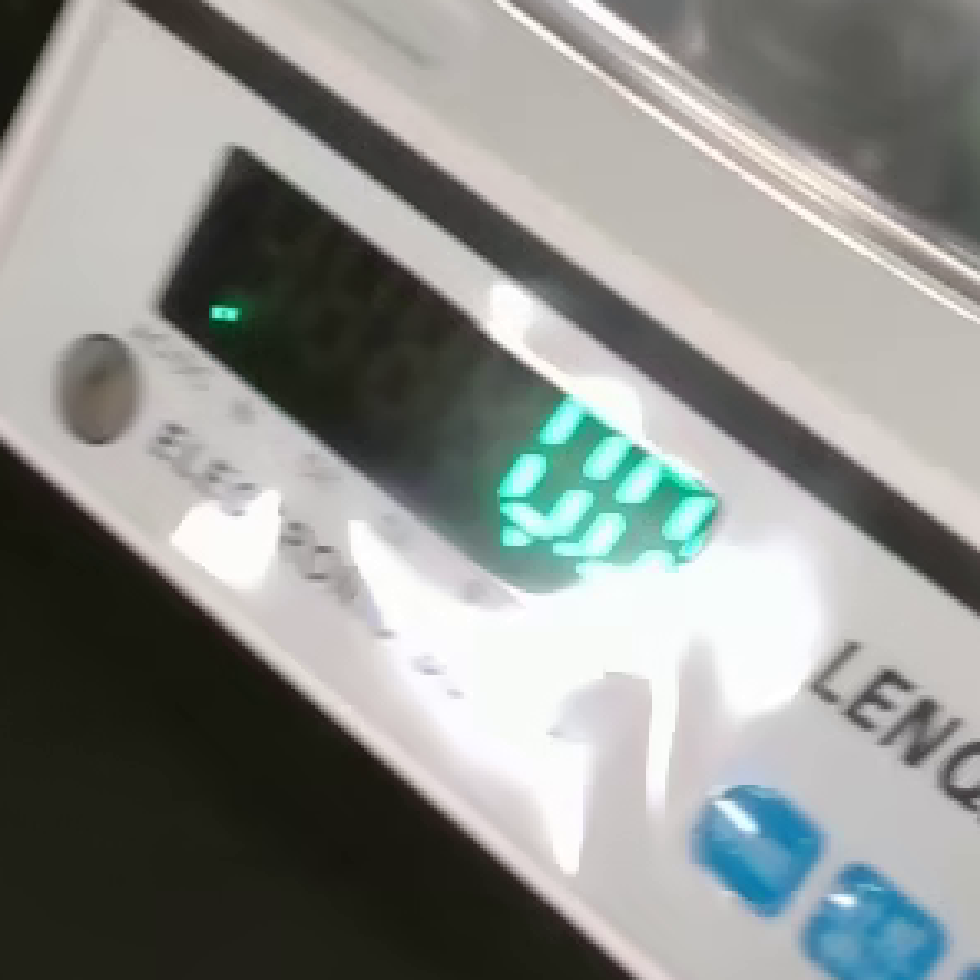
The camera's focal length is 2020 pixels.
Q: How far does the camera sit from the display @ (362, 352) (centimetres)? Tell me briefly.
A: From where the picture was taken, the display @ (362, 352) is about 24.5 centimetres away.
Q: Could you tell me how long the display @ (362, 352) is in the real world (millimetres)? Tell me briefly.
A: From one end to the other, the display @ (362, 352) is roughly 72 millimetres.
